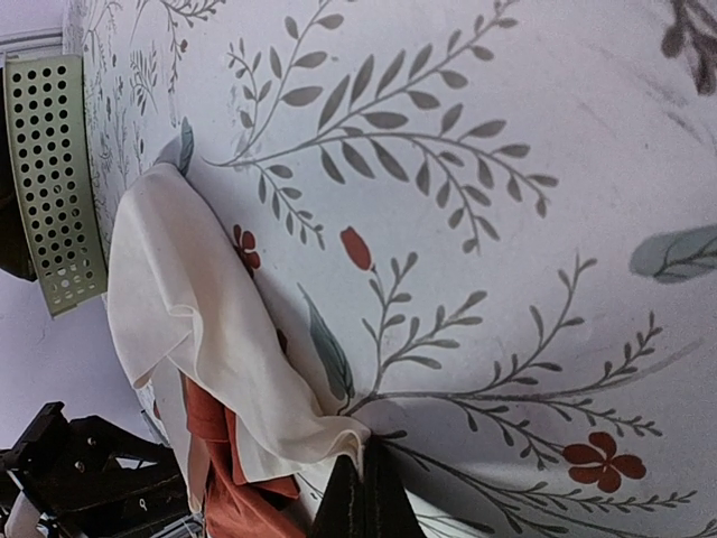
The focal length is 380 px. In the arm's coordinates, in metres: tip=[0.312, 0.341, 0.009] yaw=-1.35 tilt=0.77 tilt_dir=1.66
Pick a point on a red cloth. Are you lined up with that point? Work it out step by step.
Red cloth: at (240, 509)
Where the gripper would land if lowered straight down: (372, 455)
Offset right in the picture ≈ -0.058 m
Offset up in the picture ≈ -0.067 m
Picture right, in the arm's axes = (cos(yaw), sin(yaw)) = (cos(-1.35), sin(-1.35)) = (0.219, -0.976)
Picture up, in the arm's axes = (-sin(yaw), cos(yaw)) = (0.976, 0.219)
Move = offset right × picture right + offset up × picture up = -0.058 × (0.219, -0.976) + (-0.067) × (0.976, 0.219) = (-0.078, 0.042) m
Goal = tip + move = (0.312, 0.341) + (-0.078, 0.042) = (0.234, 0.383) m
Distance to move = √((-0.078)² + 0.042²) = 0.089 m
Lined up (within 0.02 m)? 0.089 ≥ 0.02, so no
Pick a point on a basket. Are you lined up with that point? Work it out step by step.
Basket: at (43, 195)
Where the gripper would land if lowered straight down: (372, 455)
Offset right in the picture ≈ -0.382 m
Offset up in the picture ≈ 0.057 m
Picture right, in the arm's axes = (cos(yaw), sin(yaw)) = (cos(-1.35), sin(-1.35)) = (0.219, -0.976)
Picture up, in the arm's axes = (-sin(yaw), cos(yaw)) = (0.976, 0.219)
Move = offset right × picture right + offset up × picture up = -0.382 × (0.219, -0.976) + 0.057 × (0.976, 0.219) = (-0.028, 0.385) m
Goal = tip + move = (0.312, 0.341) + (-0.028, 0.385) = (0.284, 0.726) m
Distance to move = √((-0.028)² + 0.385²) = 0.386 m
Lined up (within 0.02 m)? 0.386 ≥ 0.02, so no
